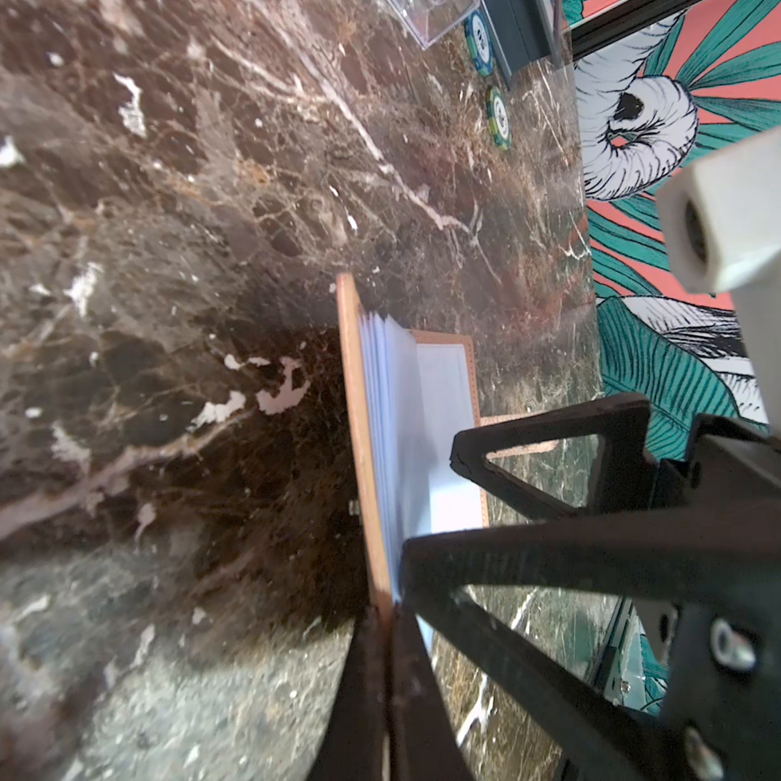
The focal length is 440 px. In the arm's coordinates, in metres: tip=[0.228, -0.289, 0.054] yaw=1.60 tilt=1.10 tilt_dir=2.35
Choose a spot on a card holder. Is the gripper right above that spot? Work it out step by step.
Card holder: at (359, 433)
Where the gripper would land: (257, 601)
Gap right in the image ≈ -0.005 m (measured in the arm's xy plane; from this camera angle, the point appears right of the landing spot)
Gap up in the image ≈ 0.039 m
Image right, in the arm's axes = (cos(yaw), sin(yaw)) = (cos(1.60), sin(1.60)) = (-0.029, 1.000)
Image up, in the arm's axes = (-sin(yaw), cos(yaw)) = (-1.000, -0.029)
Move = gap right · image right + gap up · image up = -0.005 · (-0.029, 1.000) + 0.039 · (-1.000, -0.029) = (-0.039, -0.006) m
New position = tip + move = (0.228, -0.289) + (-0.039, -0.006) = (0.189, -0.295) m
Distance to move = √((-0.039)² + (-0.006)²) = 0.039 m
Lined up (within 0.02 m)? 0.039 ≥ 0.02, so no
